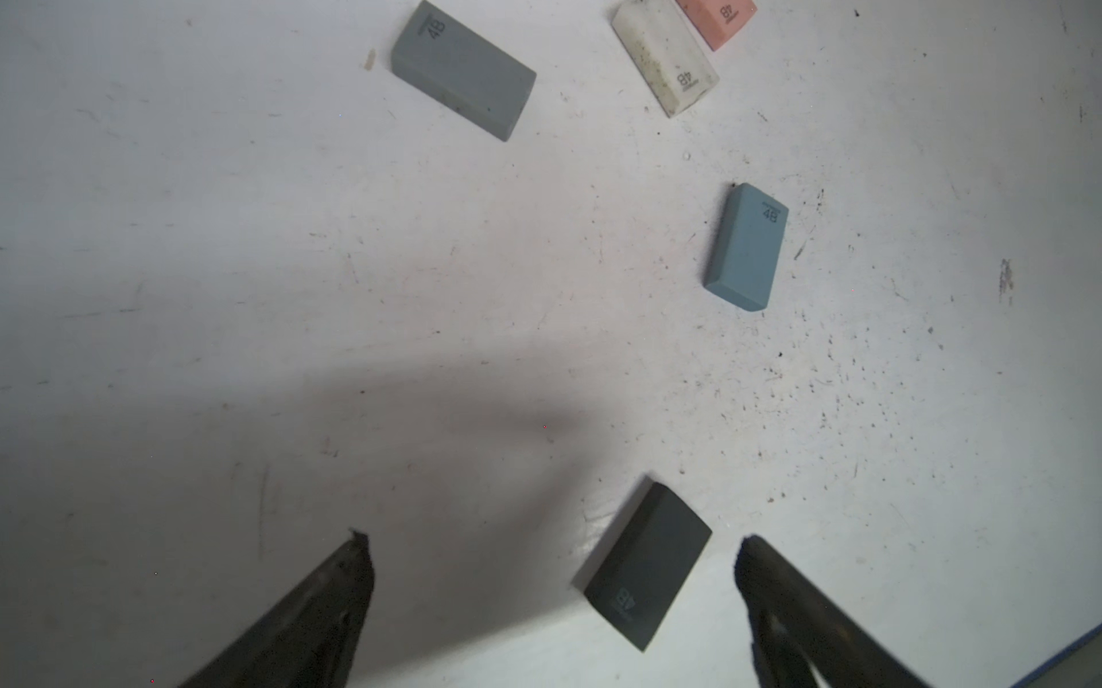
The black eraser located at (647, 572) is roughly 3 cm across.
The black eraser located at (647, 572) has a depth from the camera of 13 cm.
